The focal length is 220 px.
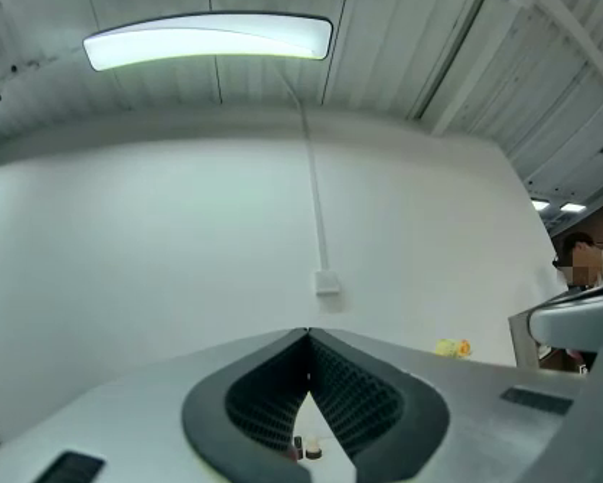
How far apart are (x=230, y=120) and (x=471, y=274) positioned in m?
1.679

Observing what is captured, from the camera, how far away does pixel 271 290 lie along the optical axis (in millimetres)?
851

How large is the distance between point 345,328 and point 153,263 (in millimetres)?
835

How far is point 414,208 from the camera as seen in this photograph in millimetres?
1102

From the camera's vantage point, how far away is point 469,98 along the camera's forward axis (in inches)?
50.36

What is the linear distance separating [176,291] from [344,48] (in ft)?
5.280

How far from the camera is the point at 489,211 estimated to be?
118.6 cm

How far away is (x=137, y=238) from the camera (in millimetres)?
868

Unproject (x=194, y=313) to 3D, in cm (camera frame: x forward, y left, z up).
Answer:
(78.2, 41.2, -28.2)

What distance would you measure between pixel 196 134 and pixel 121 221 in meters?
0.656

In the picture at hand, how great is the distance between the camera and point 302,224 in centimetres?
98.4

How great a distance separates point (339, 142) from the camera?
4.092 feet

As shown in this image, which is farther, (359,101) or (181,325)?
(359,101)

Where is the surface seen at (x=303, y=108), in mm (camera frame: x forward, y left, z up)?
(1355, -10, 925)

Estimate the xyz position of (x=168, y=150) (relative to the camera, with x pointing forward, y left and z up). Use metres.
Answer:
(1.086, 0.778, 0.512)

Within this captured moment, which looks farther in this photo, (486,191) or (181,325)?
(486,191)

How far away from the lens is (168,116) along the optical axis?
47.65 inches

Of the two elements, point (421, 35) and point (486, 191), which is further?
point (486, 191)

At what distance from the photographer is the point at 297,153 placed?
3.819ft

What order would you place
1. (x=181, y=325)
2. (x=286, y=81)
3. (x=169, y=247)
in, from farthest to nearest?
(x=286, y=81) > (x=169, y=247) > (x=181, y=325)

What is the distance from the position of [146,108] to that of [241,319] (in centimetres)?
160.5

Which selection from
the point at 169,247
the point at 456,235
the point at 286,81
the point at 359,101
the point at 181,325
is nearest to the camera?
the point at 181,325

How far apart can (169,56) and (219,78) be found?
49.7cm
